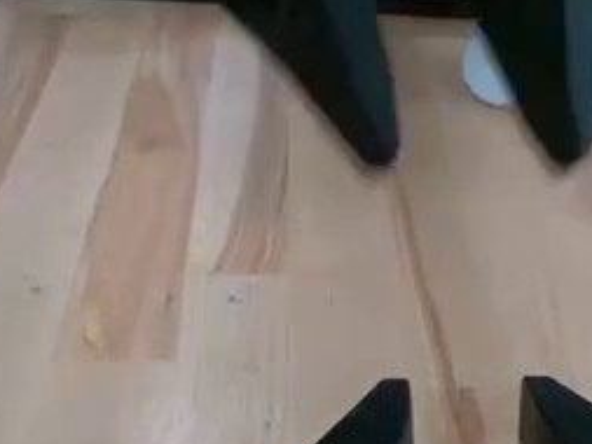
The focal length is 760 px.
How far off is pixel column 513, row 349 from whoever took this picture in mm? A rough figure will do.
296 mm
How far away does pixel column 193, row 94 sit from the point where this was shot in mm? A rough figure will do.
446 mm
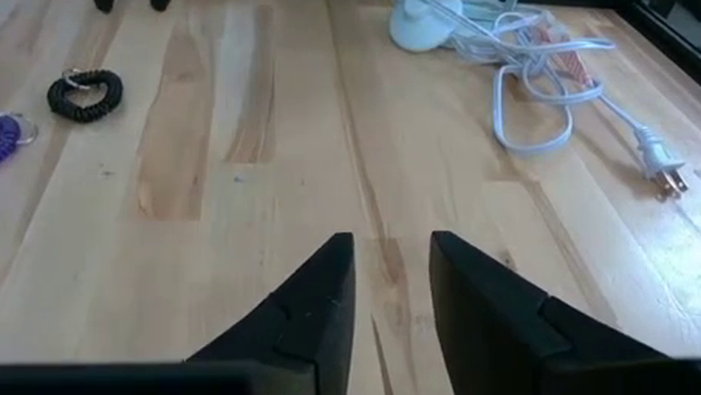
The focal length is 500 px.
How far off is pixel column 299, row 10 from whoever took this picture in mm? A rough figure will do.
487 mm
How far away does pixel column 361, row 285 sit from the point where this was shot in mm? A rough figure will do.
266 mm
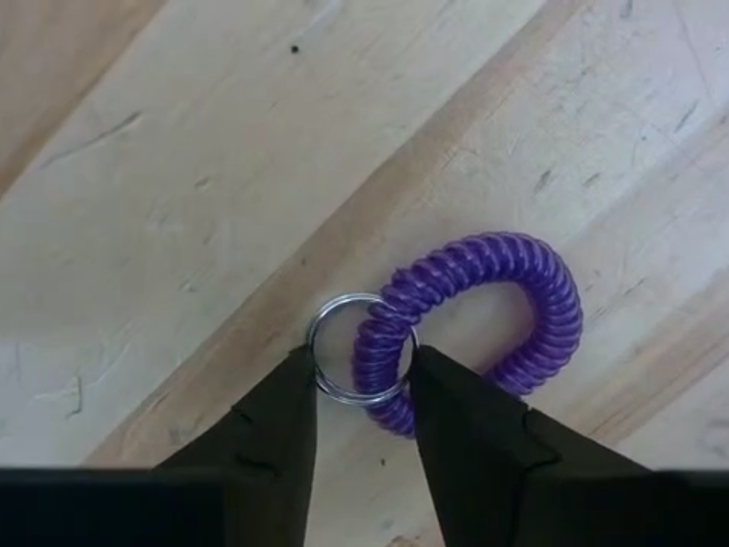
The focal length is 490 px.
How far off is pixel column 661, row 414 from whoever took this picture in mm? A rough figure will do.
147 mm
How far away does pixel column 328, row 49 sit from the point where this was shot in mm? A rough figure will do.
73 mm
